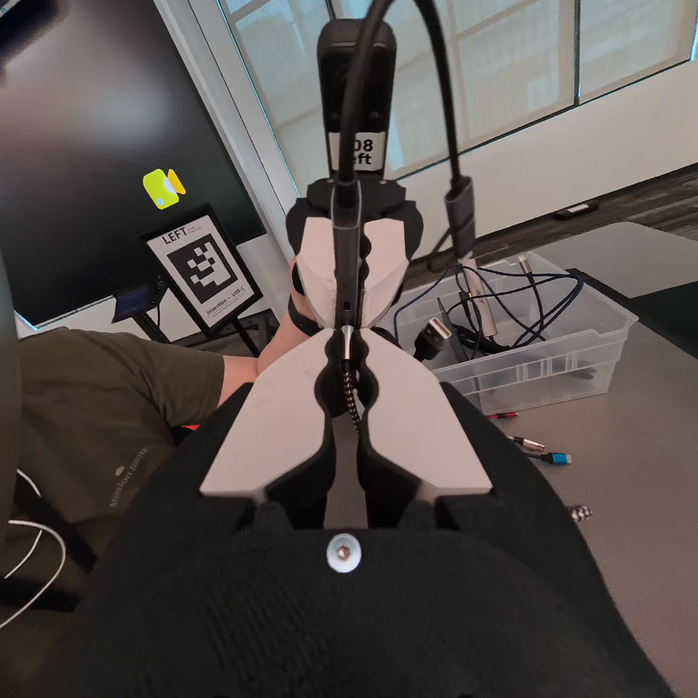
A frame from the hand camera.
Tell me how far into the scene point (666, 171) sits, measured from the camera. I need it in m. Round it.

About 2.36 meters from the camera.

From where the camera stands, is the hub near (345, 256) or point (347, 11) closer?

It's the hub near (345, 256).

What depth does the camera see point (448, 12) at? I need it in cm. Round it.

I'd say 202 centimeters.

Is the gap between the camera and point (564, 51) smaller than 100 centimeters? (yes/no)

no

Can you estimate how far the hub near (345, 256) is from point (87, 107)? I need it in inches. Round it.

The distance is about 67 inches.

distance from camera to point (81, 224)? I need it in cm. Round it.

Point (81, 224) sits about 138 centimeters away.

